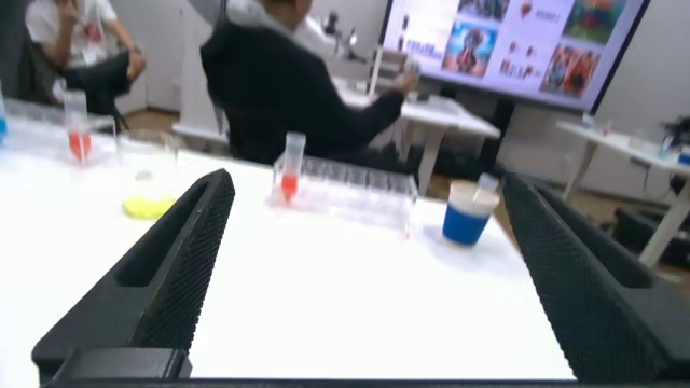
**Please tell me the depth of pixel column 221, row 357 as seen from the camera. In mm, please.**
315mm

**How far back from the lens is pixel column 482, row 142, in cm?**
340.7cm

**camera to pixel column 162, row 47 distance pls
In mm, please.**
3341mm

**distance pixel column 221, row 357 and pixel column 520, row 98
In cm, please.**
319.7cm

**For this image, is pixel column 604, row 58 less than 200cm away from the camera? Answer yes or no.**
no

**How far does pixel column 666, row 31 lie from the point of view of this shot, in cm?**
281.9cm

